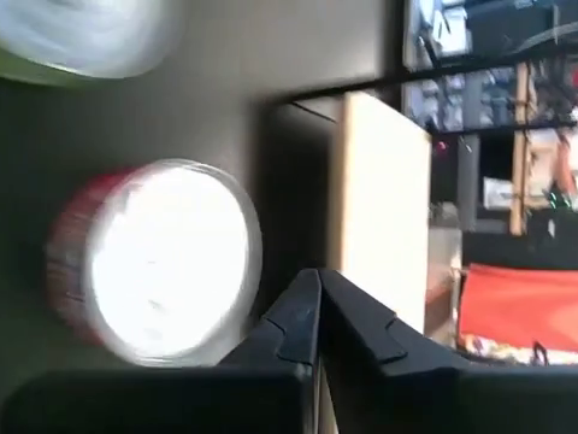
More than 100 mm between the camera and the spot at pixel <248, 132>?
Yes.
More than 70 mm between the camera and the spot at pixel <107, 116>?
Yes.
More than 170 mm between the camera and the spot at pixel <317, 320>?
No.
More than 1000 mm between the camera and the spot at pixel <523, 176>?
Yes.
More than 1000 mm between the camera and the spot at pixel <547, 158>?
Yes.
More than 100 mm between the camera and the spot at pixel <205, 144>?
Yes.
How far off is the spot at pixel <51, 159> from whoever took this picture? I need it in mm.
147
